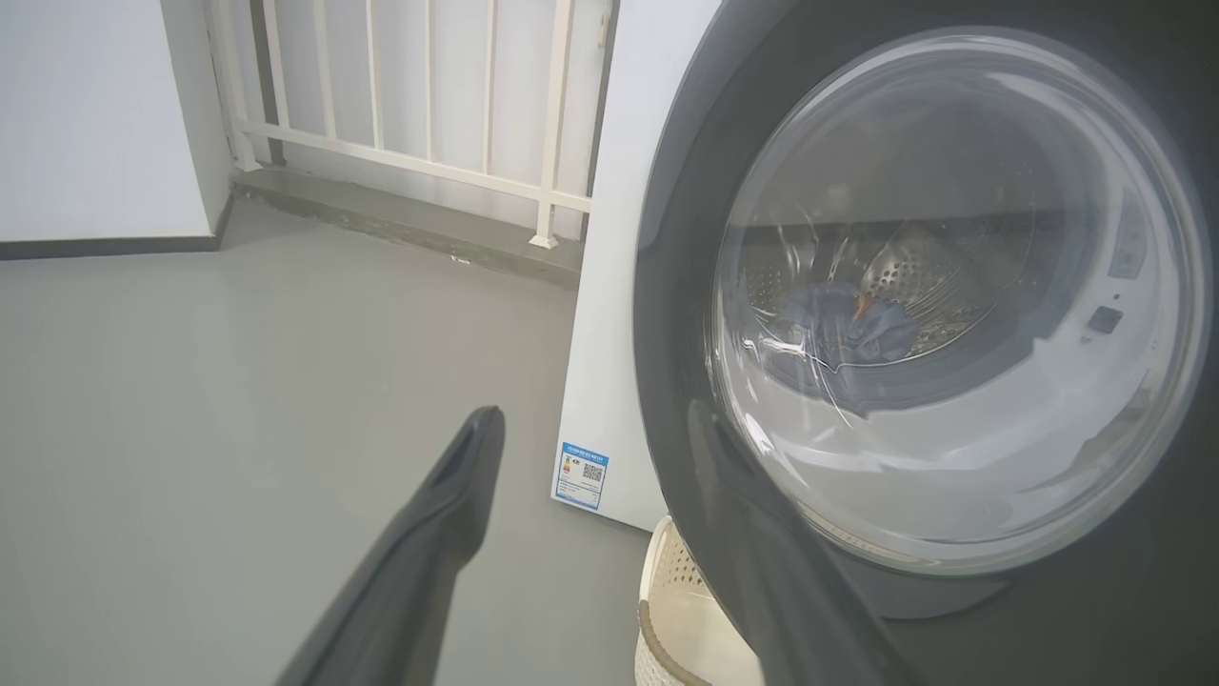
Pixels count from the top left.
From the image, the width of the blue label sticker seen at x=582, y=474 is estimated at 2.5 inches.
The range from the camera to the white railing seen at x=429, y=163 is 48.8 inches.
